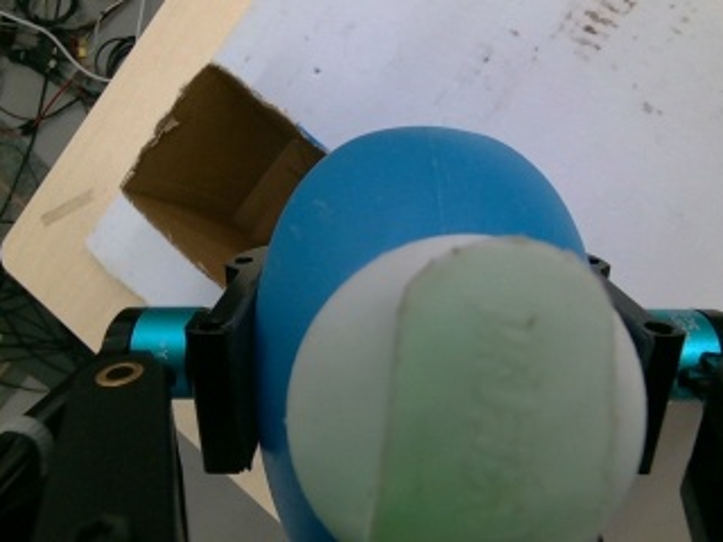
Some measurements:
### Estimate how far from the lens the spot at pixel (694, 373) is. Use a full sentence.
The spot at pixel (694, 373) sits 0.083m from the camera.

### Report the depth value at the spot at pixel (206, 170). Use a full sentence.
The depth of the spot at pixel (206, 170) is 0.364m.

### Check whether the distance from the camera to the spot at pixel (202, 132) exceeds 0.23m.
yes

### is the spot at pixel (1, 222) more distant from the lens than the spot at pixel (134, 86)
yes

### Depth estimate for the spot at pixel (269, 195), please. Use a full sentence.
The picture puts the spot at pixel (269, 195) at a depth of 0.448m.

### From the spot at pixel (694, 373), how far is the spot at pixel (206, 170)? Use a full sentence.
The segment joining the spot at pixel (694, 373) and the spot at pixel (206, 170) has a length of 0.343m.

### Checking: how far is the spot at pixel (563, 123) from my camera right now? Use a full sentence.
The depth at the spot at pixel (563, 123) is 0.404m.

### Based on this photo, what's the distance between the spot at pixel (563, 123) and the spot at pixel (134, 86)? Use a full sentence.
The distance of the spot at pixel (563, 123) from the spot at pixel (134, 86) is about 0.415m.

